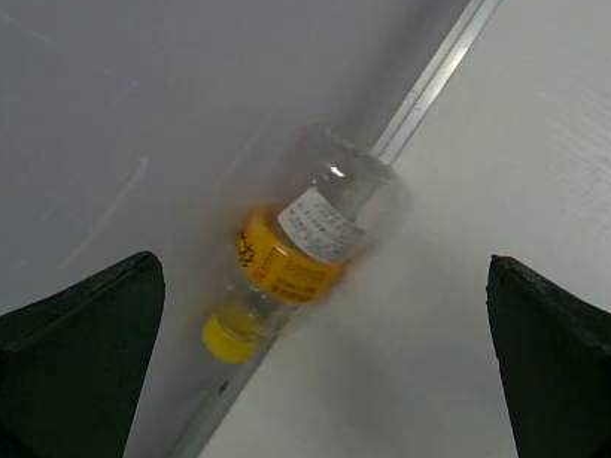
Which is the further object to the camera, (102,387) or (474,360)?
(474,360)

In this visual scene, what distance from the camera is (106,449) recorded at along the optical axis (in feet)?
0.397

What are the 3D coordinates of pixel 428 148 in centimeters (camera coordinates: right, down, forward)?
(6.8, -4.5, 32.0)

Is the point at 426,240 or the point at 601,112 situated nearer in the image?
the point at 601,112

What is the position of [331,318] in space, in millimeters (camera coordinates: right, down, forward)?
(16, 52, 343)

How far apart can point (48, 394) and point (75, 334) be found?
0.038 ft

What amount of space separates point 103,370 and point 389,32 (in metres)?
0.260

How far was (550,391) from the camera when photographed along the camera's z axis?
0.100 meters

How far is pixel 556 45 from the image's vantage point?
0.290 metres

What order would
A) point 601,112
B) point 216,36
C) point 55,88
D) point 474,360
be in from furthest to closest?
1. point 474,360
2. point 601,112
3. point 216,36
4. point 55,88

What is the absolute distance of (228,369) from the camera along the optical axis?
14.75 inches

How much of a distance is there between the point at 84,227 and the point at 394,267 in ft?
0.534

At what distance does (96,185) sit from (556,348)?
19.4 centimetres

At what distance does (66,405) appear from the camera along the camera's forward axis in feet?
0.341

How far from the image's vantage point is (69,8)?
185 millimetres

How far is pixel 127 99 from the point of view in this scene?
0.223 meters

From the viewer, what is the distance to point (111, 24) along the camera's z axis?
19.9 cm

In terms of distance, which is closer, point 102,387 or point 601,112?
point 102,387

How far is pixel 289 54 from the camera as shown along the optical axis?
273 mm

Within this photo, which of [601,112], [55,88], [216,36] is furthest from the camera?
[601,112]

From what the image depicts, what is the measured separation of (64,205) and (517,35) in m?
0.236

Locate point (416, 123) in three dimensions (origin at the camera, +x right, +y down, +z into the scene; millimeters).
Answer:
(63, -60, 327)

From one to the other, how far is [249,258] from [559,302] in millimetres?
221
